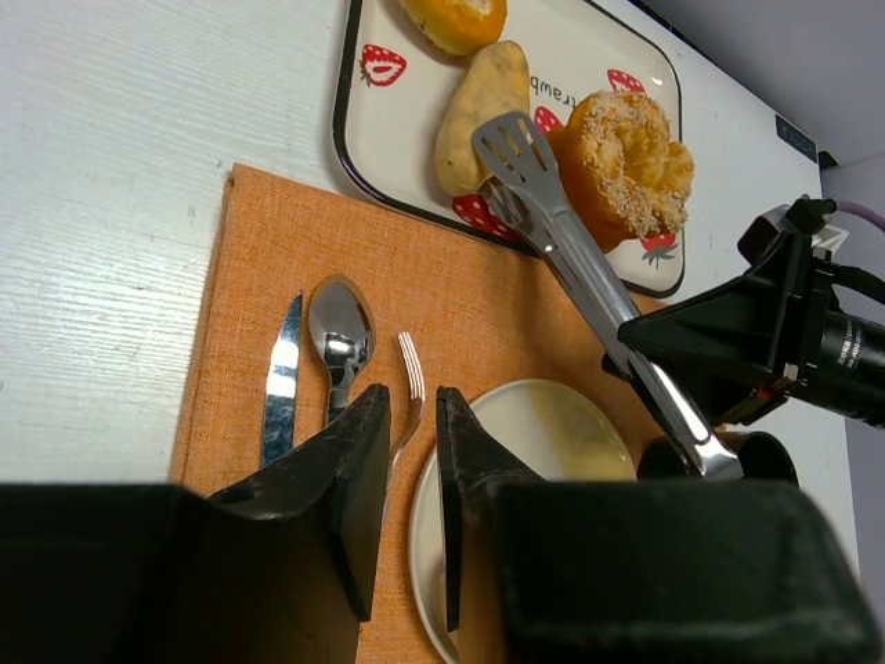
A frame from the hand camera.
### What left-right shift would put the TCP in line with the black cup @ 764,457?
right 10.3 in

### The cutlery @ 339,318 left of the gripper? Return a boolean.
true

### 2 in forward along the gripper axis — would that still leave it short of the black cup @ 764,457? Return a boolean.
true

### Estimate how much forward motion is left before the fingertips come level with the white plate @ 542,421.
roughly 4.8 in

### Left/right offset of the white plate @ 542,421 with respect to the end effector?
right 3.3 in

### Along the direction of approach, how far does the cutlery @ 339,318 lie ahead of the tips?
roughly 5.1 in

